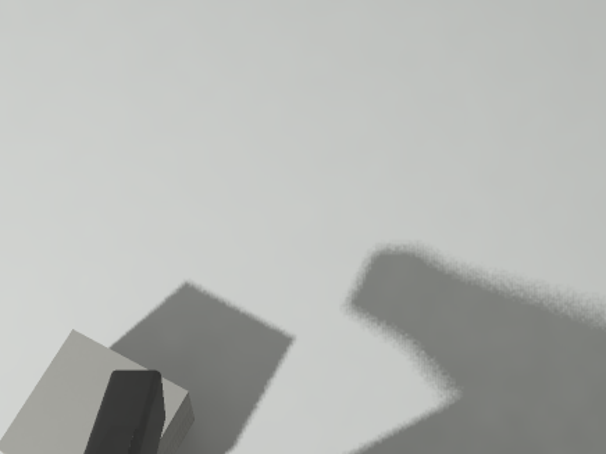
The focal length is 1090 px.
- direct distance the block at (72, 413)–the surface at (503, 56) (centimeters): 14.8
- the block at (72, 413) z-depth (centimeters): 22.4
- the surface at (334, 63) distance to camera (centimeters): 28.9
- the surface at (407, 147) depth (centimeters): 28.1
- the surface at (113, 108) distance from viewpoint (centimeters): 28.1
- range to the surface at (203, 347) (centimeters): 25.9
